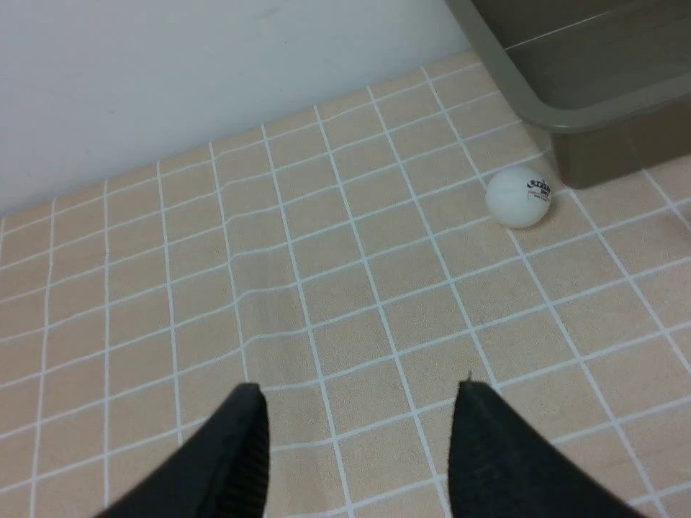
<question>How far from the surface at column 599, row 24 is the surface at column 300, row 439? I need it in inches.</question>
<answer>It's about 15.7 in.</answer>
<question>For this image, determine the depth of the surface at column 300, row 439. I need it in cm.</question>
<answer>It's 36.7 cm away.</answer>
